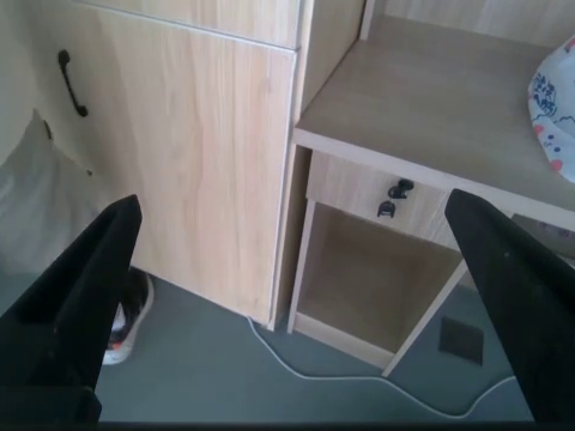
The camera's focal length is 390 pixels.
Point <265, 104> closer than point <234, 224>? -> yes
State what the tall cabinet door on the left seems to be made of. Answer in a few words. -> Light wood or wood-look board
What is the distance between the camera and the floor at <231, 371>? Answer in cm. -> Looks like 95.2cm.
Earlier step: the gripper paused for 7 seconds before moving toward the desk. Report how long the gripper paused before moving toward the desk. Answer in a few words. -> 7 seconds
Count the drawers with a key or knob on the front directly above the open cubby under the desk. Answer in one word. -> One
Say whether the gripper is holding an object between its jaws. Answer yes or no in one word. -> No
